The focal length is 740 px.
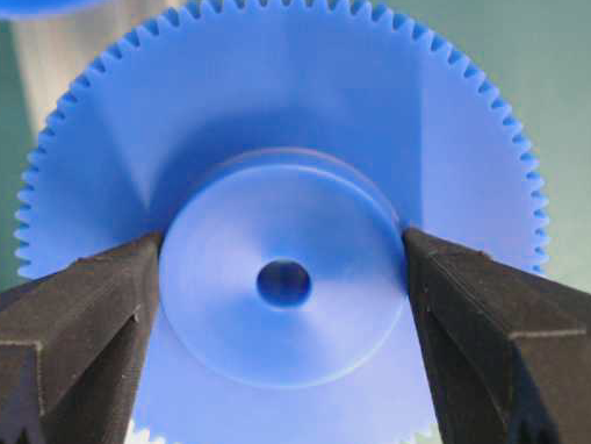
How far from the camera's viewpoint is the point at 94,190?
16.4 cm

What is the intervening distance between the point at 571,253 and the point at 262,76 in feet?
0.77

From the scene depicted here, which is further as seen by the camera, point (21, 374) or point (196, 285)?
point (196, 285)

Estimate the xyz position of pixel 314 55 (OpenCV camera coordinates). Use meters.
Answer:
(0.004, -0.034, 0.152)

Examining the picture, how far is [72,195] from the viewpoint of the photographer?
0.544 feet

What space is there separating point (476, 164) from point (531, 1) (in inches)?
6.71

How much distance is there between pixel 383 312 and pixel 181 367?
4.9cm

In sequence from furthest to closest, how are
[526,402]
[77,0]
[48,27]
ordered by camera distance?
1. [48,27]
2. [77,0]
3. [526,402]

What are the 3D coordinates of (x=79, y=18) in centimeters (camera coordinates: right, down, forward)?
(-9.0, -8.5, 30.6)

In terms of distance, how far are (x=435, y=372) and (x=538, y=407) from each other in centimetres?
4.8

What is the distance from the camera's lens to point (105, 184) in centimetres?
16.4

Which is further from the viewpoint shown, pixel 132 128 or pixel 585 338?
pixel 132 128

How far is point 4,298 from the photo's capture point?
119 millimetres

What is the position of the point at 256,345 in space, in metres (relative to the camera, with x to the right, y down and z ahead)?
(-0.009, 0.027, 0.161)

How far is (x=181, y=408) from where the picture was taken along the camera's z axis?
177 millimetres

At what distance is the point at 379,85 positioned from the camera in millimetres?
155

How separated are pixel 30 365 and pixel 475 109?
0.10 meters

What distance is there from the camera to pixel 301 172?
0.477 feet

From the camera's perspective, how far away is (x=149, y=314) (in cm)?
15.5

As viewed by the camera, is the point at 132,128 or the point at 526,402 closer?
the point at 526,402

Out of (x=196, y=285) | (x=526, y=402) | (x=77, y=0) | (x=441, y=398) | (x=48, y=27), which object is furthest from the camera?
(x=48, y=27)

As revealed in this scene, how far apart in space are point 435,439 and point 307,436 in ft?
0.67

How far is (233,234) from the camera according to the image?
151 mm
